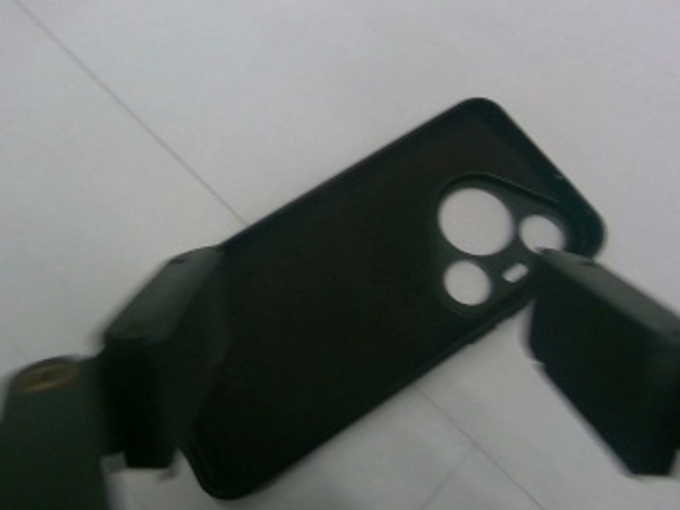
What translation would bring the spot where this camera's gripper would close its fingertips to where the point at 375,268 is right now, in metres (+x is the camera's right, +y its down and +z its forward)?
(0.006, -0.001, 0.062)

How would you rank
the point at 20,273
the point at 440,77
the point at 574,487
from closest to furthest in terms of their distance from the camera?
the point at 574,487
the point at 20,273
the point at 440,77

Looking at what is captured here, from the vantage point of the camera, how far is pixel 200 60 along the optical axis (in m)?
0.205

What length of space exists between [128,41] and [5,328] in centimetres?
13.4

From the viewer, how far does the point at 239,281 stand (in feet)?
0.566

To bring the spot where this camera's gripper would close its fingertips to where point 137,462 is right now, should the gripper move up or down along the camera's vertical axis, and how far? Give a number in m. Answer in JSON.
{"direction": "down", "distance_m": 0.025}

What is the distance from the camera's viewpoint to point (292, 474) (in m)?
0.155

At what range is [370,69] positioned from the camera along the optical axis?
203 millimetres

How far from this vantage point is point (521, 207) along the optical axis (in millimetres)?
182

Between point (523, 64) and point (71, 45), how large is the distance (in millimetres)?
205

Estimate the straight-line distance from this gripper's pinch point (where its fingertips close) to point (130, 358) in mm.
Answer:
60

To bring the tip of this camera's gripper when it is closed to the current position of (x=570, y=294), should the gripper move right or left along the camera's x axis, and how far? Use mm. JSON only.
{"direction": "right", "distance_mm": 35}

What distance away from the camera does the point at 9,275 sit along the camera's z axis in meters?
0.176

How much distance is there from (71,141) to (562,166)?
205 mm

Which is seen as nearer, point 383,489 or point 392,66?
point 383,489

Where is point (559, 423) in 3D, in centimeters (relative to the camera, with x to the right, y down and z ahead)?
(7.6, 5.8, 15.9)

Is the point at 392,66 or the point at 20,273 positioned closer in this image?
the point at 20,273

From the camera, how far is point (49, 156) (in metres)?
0.192

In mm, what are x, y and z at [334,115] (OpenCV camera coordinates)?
(-2, -59, 196)

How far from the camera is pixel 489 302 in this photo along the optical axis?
0.171 meters

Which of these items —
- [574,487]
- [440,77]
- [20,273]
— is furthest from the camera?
[440,77]

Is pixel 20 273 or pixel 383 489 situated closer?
pixel 383 489

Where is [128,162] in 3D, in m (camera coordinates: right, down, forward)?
(-0.088, -0.039, 0.190)

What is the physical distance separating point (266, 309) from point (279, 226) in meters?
0.032

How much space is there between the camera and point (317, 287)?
0.172 m

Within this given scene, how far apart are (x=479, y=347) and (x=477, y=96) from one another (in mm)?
105

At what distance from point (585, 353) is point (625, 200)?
0.131 metres
